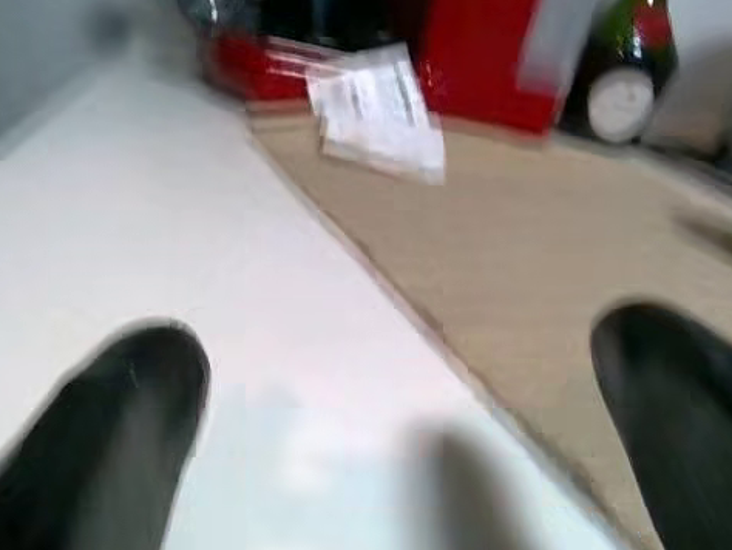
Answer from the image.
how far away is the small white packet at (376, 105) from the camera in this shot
362 millimetres
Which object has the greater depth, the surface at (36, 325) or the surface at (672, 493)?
the surface at (36, 325)
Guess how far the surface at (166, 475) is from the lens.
85 millimetres
